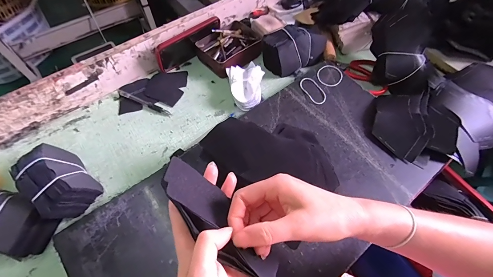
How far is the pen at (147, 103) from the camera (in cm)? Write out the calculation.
Opposite edges: (117, 91), (171, 114)
True size parallel to the image plane: about 11.8 cm
Size in pixels = sqrt((171 - 117)^2 + (114 - 91)^2) = 59 px
Focal length: about 250 px
Depth = focal length * true size / size in pixels = 250 * 11.8 / 59 = 50.0 cm
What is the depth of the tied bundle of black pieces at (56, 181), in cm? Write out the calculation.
Opposite edges: (28, 152), (83, 212)
True size parallel to the image plane: about 12.5 cm
Size in pixels = sqrt((83 - 28)^2 + (212 - 152)^2) = 81 px
Depth = focal length * true size / size in pixels = 250 * 12.5 / 81 = 38.6 cm
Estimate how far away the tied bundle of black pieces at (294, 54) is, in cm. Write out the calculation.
Opposite edges: (262, 50), (324, 50)
True size parallel to the image plane: about 13.4 cm
Size in pixels = 324 - 262 = 62 px
Depth = focal length * true size / size in pixels = 250 * 13.4 / 62 = 54.0 cm
